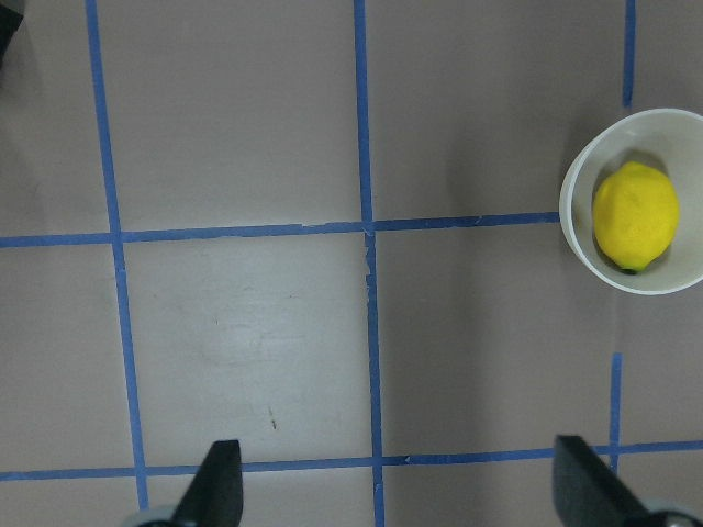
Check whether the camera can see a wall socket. No.
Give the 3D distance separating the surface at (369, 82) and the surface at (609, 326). Approx. 32.9cm.
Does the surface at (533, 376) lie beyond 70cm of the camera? No.
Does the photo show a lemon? Yes.
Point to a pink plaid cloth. No pink plaid cloth in this image.
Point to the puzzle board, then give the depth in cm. No puzzle board visible.
